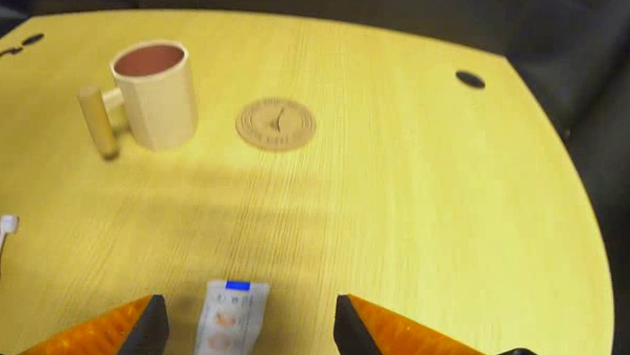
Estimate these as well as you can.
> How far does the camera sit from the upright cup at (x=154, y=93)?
I'd say 0.273 meters.
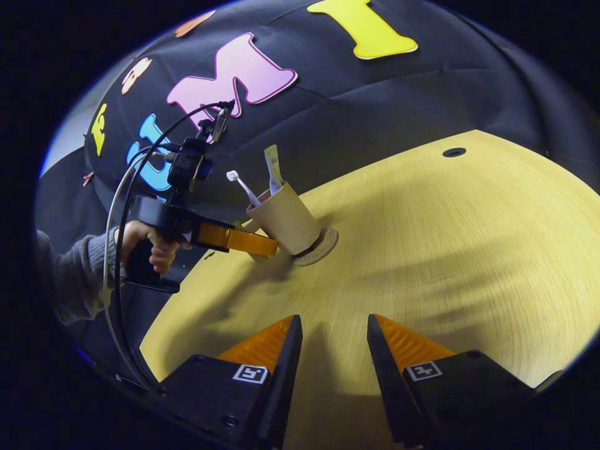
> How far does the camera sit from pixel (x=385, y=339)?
I'd say 0.098 meters.
